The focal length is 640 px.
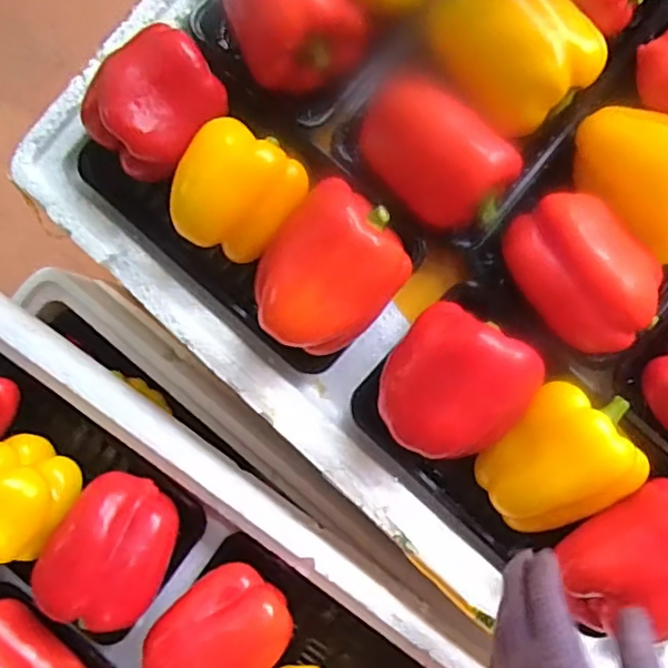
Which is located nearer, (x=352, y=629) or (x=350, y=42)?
(x=350, y=42)

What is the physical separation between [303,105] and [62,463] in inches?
12.86

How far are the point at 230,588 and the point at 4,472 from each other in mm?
181

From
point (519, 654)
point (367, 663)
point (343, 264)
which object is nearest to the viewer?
point (519, 654)

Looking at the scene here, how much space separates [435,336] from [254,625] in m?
0.234

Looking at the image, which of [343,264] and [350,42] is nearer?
[343,264]

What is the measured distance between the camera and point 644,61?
0.451 m

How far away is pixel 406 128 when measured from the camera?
431 mm

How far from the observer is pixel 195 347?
0.461 metres

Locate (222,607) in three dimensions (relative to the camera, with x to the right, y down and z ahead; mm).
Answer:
(-78, 192, 450)

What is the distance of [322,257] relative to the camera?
400mm

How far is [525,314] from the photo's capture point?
1.523ft

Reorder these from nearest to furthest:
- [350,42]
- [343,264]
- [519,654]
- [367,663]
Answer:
1. [519,654]
2. [343,264]
3. [350,42]
4. [367,663]

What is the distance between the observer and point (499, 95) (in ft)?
1.406

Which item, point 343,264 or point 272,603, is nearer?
point 343,264

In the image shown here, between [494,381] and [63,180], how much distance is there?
345mm

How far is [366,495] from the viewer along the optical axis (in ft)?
1.473

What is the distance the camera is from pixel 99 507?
17.72 inches

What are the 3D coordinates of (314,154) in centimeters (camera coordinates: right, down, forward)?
(-1.4, -13.4, 47.8)

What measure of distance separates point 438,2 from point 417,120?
0.099 m

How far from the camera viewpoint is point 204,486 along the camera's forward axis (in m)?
0.467

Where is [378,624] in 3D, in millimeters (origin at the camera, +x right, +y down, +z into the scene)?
(32, 207, 456)

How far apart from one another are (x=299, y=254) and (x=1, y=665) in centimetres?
35.5
